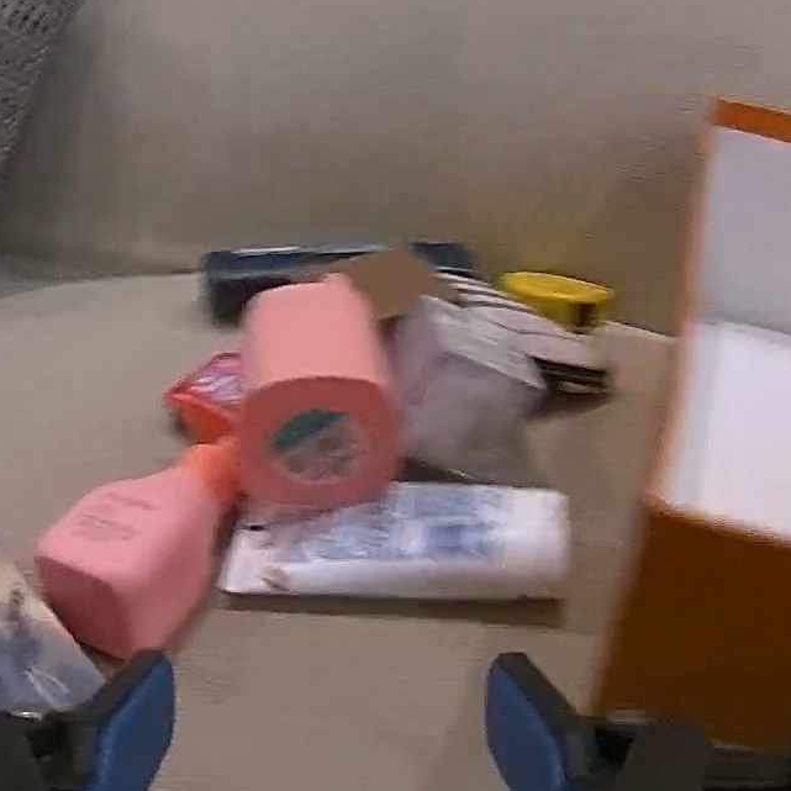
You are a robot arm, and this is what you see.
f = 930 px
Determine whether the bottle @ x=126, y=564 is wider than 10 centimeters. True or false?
False
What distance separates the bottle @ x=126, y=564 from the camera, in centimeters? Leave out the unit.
27.8
